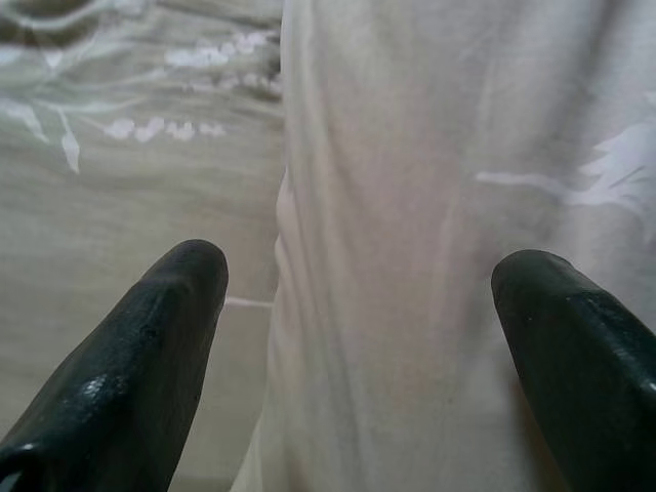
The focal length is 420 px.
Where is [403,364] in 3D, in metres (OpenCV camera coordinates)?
(0.021, 0.034, 0.118)

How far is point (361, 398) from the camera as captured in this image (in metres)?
0.123

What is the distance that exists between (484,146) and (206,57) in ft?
0.671

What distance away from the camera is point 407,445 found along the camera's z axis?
113mm

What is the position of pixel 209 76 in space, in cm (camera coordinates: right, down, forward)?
(-7.7, -10.8, 26.1)

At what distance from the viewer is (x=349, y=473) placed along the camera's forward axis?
12.1 centimetres

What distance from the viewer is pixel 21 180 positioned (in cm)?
21.8

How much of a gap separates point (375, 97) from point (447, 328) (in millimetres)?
88

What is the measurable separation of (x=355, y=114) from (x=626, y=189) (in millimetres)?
96

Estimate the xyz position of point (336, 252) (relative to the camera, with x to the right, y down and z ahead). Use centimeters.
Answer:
(0.2, 0.2, 14.3)

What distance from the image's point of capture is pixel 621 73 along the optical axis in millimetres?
149

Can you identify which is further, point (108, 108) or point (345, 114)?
point (108, 108)

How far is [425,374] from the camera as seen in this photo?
11.5 cm

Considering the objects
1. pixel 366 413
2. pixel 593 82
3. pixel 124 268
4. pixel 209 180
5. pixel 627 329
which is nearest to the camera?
pixel 627 329

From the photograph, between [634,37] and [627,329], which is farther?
[634,37]

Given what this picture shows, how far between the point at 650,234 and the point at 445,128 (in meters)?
0.073

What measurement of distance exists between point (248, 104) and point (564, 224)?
0.200 metres

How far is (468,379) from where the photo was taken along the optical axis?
113mm

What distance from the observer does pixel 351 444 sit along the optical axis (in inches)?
4.80

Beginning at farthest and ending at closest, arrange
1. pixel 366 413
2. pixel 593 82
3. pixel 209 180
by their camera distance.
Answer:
1. pixel 209 180
2. pixel 593 82
3. pixel 366 413

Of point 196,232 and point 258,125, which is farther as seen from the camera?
point 258,125

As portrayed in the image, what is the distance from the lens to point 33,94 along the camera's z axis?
0.234m

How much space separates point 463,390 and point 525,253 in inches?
1.66
